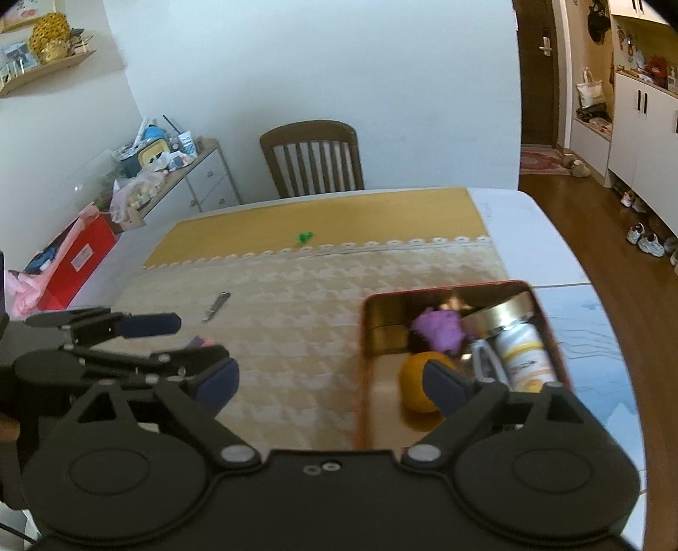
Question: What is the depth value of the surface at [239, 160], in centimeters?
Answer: Roughly 125.7 centimeters.

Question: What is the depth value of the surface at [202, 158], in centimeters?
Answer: Roughly 109.9 centimeters.

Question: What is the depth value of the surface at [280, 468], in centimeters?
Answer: Roughly 5.2 centimeters.

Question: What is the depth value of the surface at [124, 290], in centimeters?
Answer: Roughly 55.8 centimeters.

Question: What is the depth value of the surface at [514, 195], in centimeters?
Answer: Roughly 50.6 centimeters.

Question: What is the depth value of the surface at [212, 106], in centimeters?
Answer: Roughly 108.4 centimeters.

